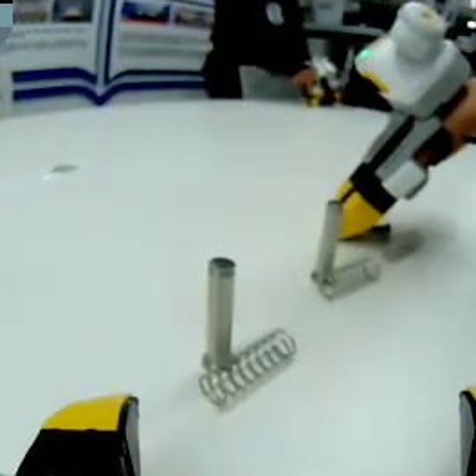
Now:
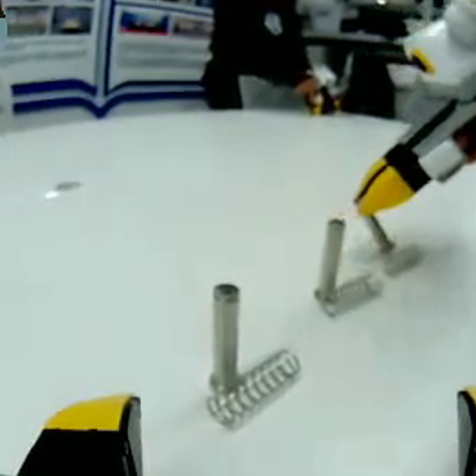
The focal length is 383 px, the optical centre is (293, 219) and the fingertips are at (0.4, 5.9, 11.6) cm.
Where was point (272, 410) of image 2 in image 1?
[266, 390]
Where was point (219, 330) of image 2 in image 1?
[212, 307]
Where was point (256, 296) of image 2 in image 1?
[252, 273]
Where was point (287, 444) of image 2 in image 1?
[281, 426]
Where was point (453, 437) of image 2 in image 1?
[454, 433]
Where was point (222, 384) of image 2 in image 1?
[215, 363]
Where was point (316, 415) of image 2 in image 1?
[312, 398]
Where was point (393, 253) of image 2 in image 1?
[391, 238]
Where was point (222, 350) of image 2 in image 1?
[216, 328]
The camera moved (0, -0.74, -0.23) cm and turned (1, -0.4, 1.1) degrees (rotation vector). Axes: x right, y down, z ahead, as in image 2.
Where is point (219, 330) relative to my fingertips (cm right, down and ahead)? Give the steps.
In image 1: (212, 307)
Lens distortion: too large to triangulate
Depth: about 16.3 cm
Right of the camera: about -3.3 cm
Down from the camera: about 5.0 cm
From the fingertips = (right, down, depth) - fingertips = (-3.3, 5.0, 16.3) - (0.4, 5.9, 11.6) = (-3.7, -0.9, 4.7) cm
Between the fingers? no
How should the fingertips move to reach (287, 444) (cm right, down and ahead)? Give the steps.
In image 1: (281, 426)
Lens distortion: too large to triangulate
Depth: about 15.1 cm
Right of the camera: about -0.3 cm
Down from the camera: about 10.1 cm
From the fingertips = (right, down, depth) - fingertips = (-0.3, 10.1, 15.1) - (0.4, 5.9, 11.6) = (-0.7, 4.2, 3.5) cm
Between the fingers? no
